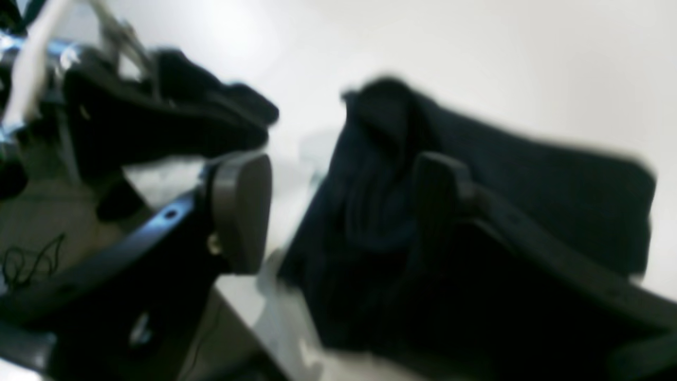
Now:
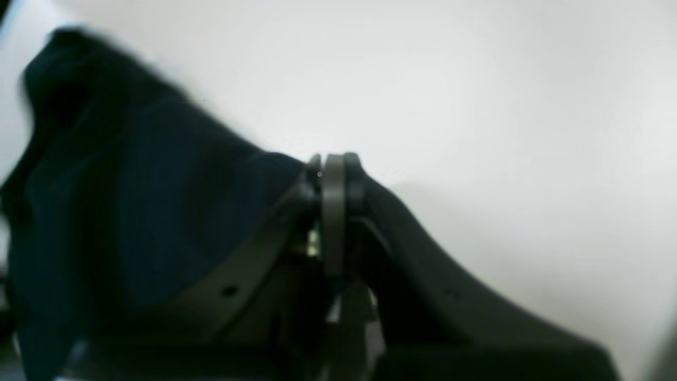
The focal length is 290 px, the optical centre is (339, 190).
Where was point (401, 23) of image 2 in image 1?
[614, 94]
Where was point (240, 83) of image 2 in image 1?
[486, 91]
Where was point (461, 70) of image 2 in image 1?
[649, 132]
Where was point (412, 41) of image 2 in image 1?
[620, 106]
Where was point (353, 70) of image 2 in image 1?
[578, 110]
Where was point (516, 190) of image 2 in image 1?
[673, 203]
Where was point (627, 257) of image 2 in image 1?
out of view
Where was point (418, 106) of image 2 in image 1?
[620, 143]
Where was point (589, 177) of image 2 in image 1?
out of view
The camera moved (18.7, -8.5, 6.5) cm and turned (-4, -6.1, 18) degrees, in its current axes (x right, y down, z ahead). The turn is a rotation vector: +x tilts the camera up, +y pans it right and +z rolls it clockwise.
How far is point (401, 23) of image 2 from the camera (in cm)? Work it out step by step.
Same point in image 1: (614, 94)
Lens distortion: small
Without the rotation = (614, 94) rotated by (4, 6.1, -18) degrees = (636, -40)
Shift in x = 636 - 401 = 235 px
Pixels from centre = 636 - 339 = 297 px
Depth = (focal length × move right - pixels from centre × move ahead) / shift = (290 × 18.7 - 297 × 6.5) / 235 = (5423 - 1930.5) / 235 = 3492.5 / 235 = 14.9 cm
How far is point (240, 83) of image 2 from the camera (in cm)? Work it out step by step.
Same point in image 1: (486, 91)
Lens distortion: small
Without the rotation = (486, 91) rotated by (4, 6.1, -18) degrees = (487, 12)
Shift in x = 487 - 240 = 247 px
Pixels from centre = 487 - 339 = 148 px
Depth = (focal length × move right - pixels from centre × move ahead) / shift = (290 × 18.7 - 148 × 6.5) / 247 = (5423 - 962) / 247 = 4461 / 247 = 18.1 cm
